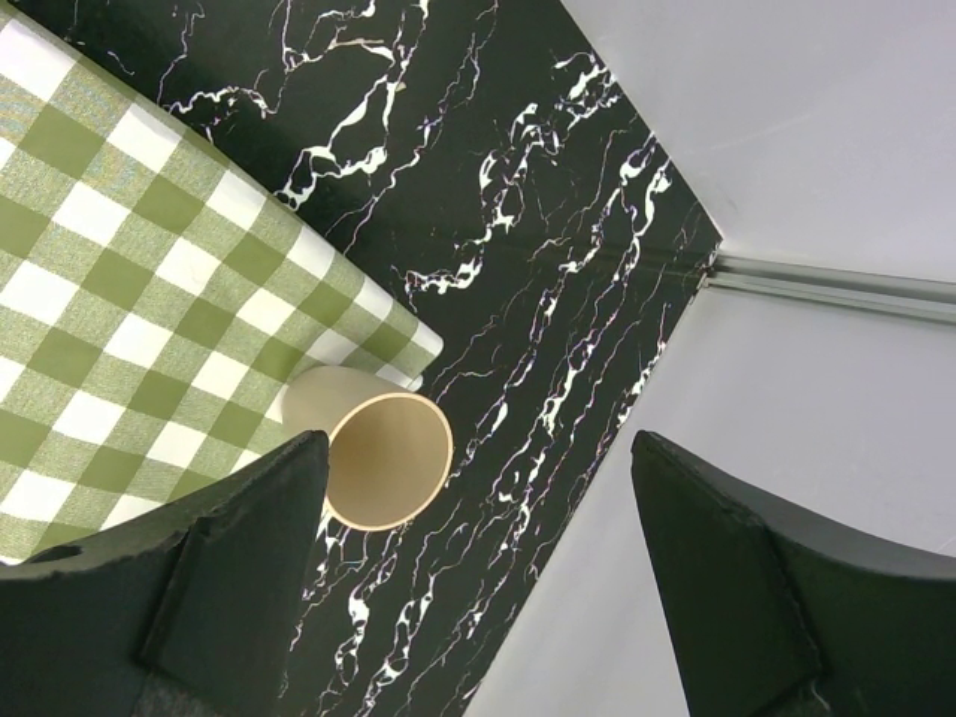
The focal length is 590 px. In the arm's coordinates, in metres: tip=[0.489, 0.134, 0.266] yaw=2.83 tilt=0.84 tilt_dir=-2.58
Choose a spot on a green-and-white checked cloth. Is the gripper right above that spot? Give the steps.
Green-and-white checked cloth: at (168, 295)
Spot straight below the gripper: (238, 312)
Error right in the image ≈ -0.036 m
Error up in the image ≈ 0.015 m
Image right, in the arm's axes = (cos(yaw), sin(yaw)) = (cos(2.83), sin(2.83)) = (-0.952, 0.307)
Image up, in the arm's axes = (-sin(yaw), cos(yaw)) = (-0.307, -0.952)
Move = error right × image right + error up × image up = -0.036 × (-0.952, 0.307) + 0.015 × (-0.307, -0.952) = (0.030, -0.025) m
Goal = tip + move = (0.489, 0.134) + (0.030, -0.025) = (0.519, 0.109) m
Length of the move = √(0.030² + (-0.025)²) = 0.039 m
Lined up (within 0.02 m)? 0.039 ≥ 0.02, so no
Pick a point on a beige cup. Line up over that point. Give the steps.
Beige cup: at (390, 436)
Spot straight below the gripper: (238, 312)
Error right in the image ≈ 0.068 m
Error up in the image ≈ -0.078 m
Image right, in the arm's axes = (cos(yaw), sin(yaw)) = (cos(2.83), sin(2.83)) = (-0.952, 0.307)
Image up, in the arm's axes = (-sin(yaw), cos(yaw)) = (-0.307, -0.952)
Move = error right × image right + error up × image up = 0.068 × (-0.952, 0.307) + (-0.078) × (-0.307, -0.952) = (-0.041, 0.095) m
Goal = tip + move = (0.489, 0.134) + (-0.041, 0.095) = (0.448, 0.229) m
Length of the move = √((-0.041)² + 0.095²) = 0.103 m
Lined up already (within 0.02 m)? 0.103 ≥ 0.02, so no
